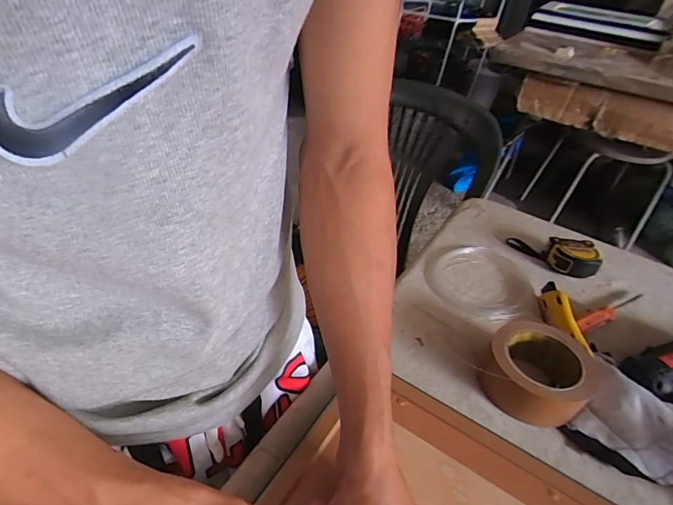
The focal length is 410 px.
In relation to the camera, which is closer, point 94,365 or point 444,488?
point 94,365

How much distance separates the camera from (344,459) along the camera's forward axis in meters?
0.297

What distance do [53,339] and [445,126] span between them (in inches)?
39.91

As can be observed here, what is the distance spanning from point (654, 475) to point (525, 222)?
1.529ft

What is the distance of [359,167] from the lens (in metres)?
0.313

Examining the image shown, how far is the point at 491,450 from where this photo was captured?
0.402 metres

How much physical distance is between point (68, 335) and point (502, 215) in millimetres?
751

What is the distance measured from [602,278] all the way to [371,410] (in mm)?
572

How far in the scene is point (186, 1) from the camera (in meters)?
0.148

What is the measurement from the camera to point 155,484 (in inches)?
9.25

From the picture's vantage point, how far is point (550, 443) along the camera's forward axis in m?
0.440

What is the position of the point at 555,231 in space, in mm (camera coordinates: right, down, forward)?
(373, -31, 761)

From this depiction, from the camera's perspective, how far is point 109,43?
14.1 centimetres

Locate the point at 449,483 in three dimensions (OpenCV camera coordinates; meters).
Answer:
(0.102, 0.212, 0.369)

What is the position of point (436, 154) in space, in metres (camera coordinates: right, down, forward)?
(0.247, -0.242, 1.110)

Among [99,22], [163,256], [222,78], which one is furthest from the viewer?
[163,256]

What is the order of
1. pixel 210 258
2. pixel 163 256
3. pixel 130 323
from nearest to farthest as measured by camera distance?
pixel 163 256 → pixel 210 258 → pixel 130 323

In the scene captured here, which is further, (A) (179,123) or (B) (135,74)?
(A) (179,123)

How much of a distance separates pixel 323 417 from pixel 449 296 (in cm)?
29.3

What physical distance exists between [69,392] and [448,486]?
32.5 centimetres

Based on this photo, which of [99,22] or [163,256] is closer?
[99,22]

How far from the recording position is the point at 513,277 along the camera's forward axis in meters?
0.674

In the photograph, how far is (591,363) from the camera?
47.9 cm
